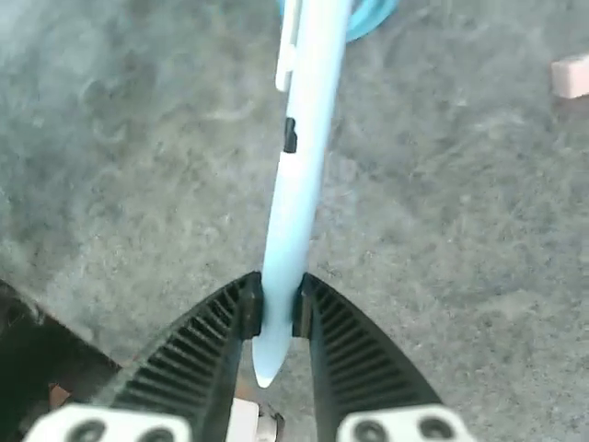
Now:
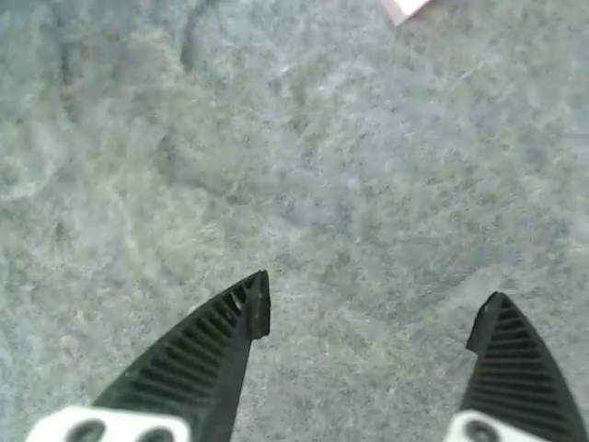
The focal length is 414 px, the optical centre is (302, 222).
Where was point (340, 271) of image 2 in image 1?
[430, 251]
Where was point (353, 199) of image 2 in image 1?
[466, 205]
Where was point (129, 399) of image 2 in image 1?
on the gripper
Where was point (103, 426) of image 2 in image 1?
on the gripper
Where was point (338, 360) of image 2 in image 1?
[396, 309]
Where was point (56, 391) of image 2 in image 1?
[189, 259]
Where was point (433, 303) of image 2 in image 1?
[482, 296]
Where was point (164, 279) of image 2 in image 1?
hidden
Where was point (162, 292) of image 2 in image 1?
hidden
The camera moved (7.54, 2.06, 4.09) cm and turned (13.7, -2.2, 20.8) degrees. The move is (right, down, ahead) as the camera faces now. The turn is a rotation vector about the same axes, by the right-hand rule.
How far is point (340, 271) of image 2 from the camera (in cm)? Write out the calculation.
In image 1: (430, 251)
Lens distortion: small
Corrected for the turn = (430, 251) rotated by (-13.7, 2.2, -20.8) degrees = (472, 299)
Parallax in x = 472 - 340 = 132 px
Pixels from centre = 472 - 302 = 170 px
Depth = (focal length · move right - pixels from centre · move ahead) / parallax = (414 · 7.54 - 170 · 4.09) / 132 = (3121.56 - 695.3) / 132 = 2426.26 / 132 = 18.4 cm
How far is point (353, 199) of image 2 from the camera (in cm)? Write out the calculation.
In image 1: (466, 205)
Lens distortion: small
Corrected for the turn = (466, 205) rotated by (-13.7, 2.2, -20.8) degrees = (486, 242)
Parallax in x = 486 - 353 = 133 px
Pixels from centre = 486 - 302 = 184 px
Depth = (focal length · move right - pixels from centre · move ahead) / parallax = (414 · 7.54 - 184 · 4.09) / 133 = (3121.56 - 752.56) / 133 = 2369 / 133 = 17.8 cm
